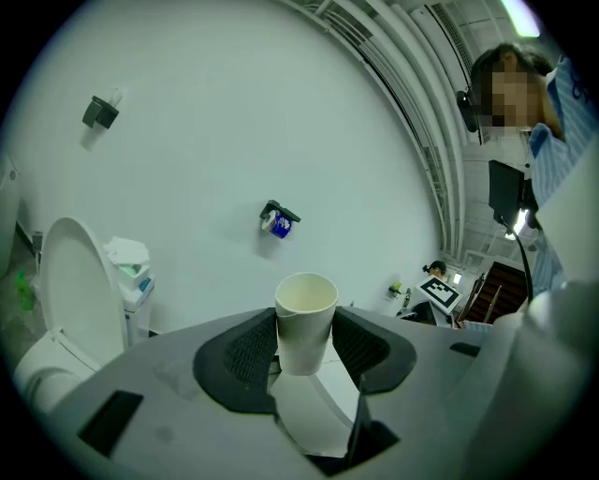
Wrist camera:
[request] Please report the distance between the lens and the spot at pixel <216, 302>. Round it. Tell me briefly.
[reply] Looks like 68 cm.
[request] So how far away from us is the spot at pixel <267, 316> in this picture? Round it. Tell me briefly.
[reply] Somewhere near 9 cm.
[request] distance from camera to the spot at pixel <426, 247>? Round it. Tell me briefly.
[reply] I'd say 200 cm.
[request] Estimate depth: the spot at pixel <327, 172>. Round it. Tell me briefly.
[reply] Depth: 80 cm.
[request] the depth at the spot at pixel <385, 146>? Round it. Tell me briefly.
[reply] Close to 98 cm.
